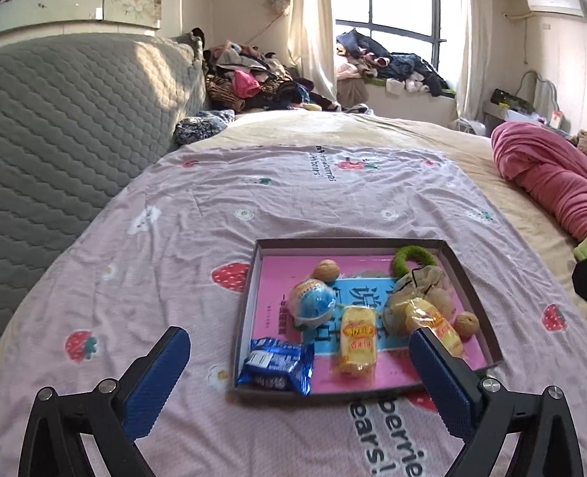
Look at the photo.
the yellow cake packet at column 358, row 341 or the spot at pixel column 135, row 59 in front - The yellow cake packet at column 358, row 341
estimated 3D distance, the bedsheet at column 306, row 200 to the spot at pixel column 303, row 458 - 436 millimeters
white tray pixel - White tray not visible
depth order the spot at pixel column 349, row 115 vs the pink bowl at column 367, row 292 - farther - Not in this picture
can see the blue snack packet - Yes
